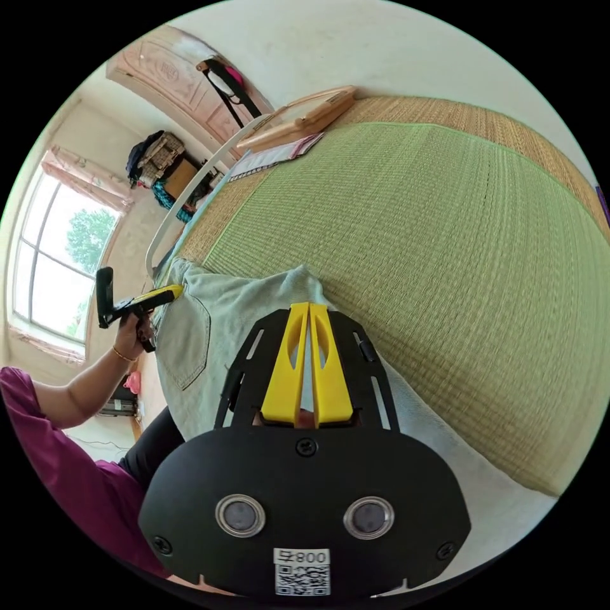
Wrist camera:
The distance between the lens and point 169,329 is 34.3 centimeters.
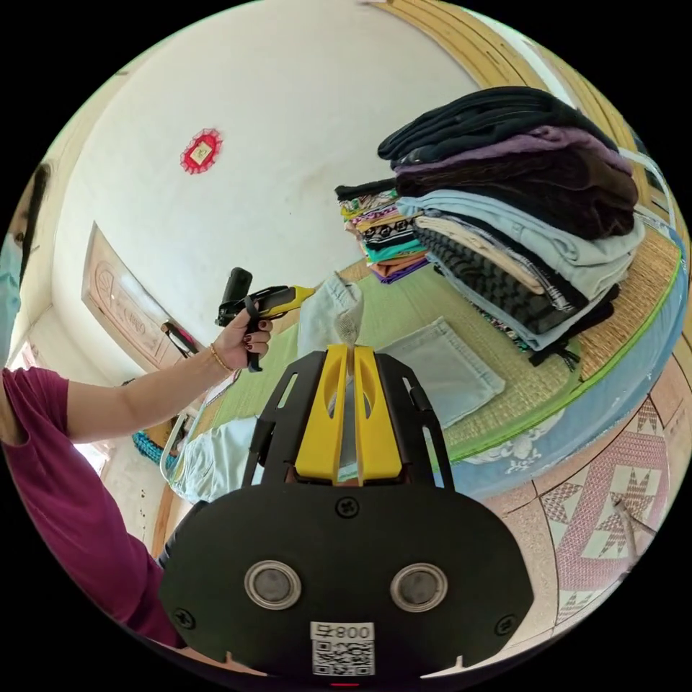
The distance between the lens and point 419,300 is 52.7 centimeters.
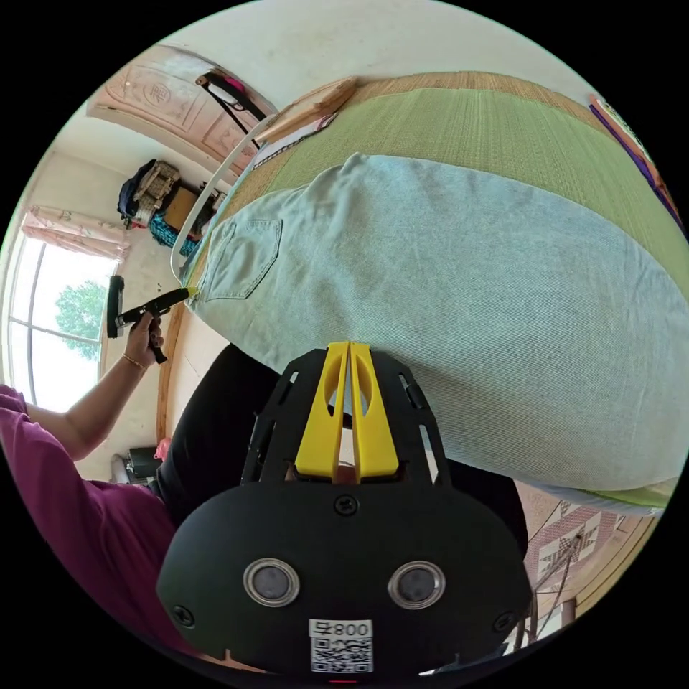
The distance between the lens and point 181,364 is 208.0 centimeters.
